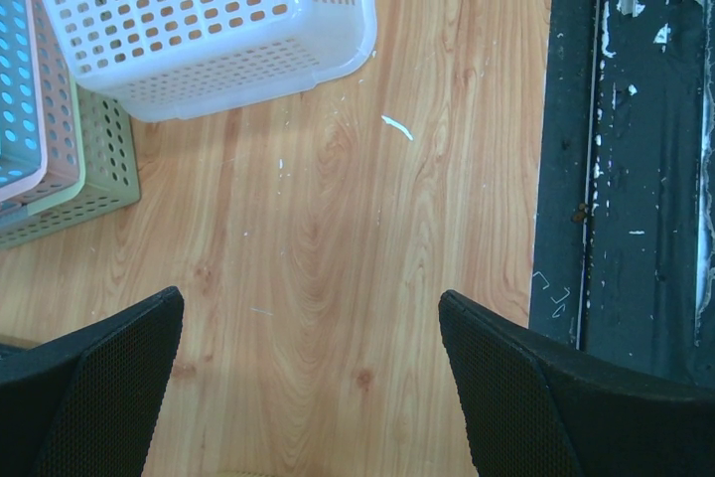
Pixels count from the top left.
(1) The basket at (x=191, y=59) closer than 400 mm to the fingertips? Reply YES or NO.
Solution: YES.
